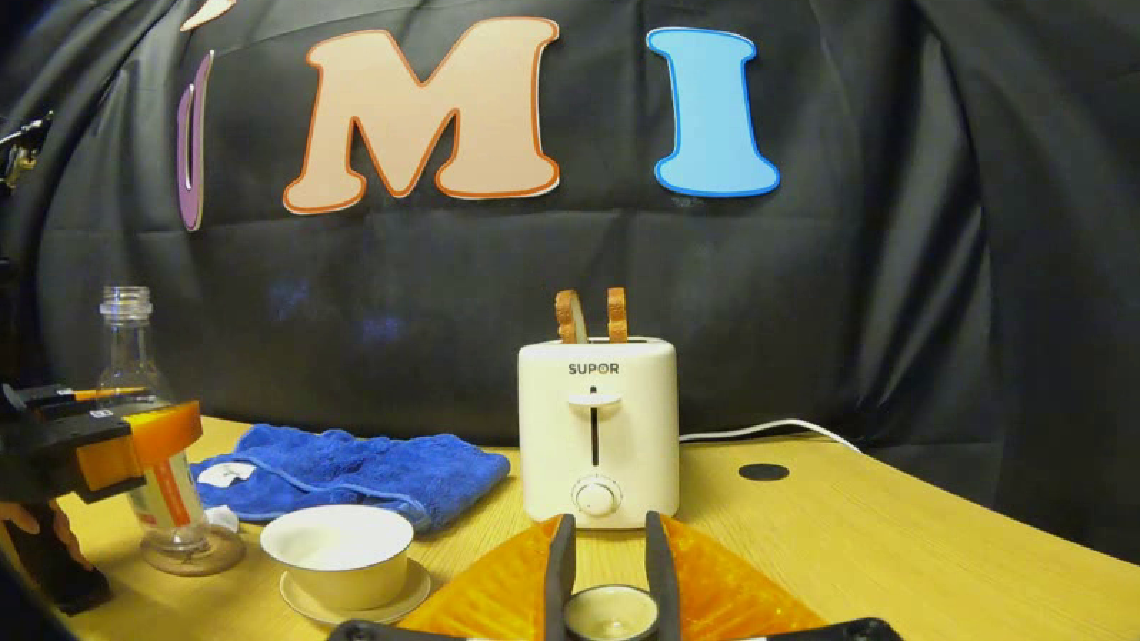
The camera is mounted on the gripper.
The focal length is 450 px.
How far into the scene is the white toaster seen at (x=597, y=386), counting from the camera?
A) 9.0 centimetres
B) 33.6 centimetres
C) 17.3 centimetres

B)

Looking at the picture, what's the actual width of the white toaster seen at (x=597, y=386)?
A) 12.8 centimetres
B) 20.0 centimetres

A)

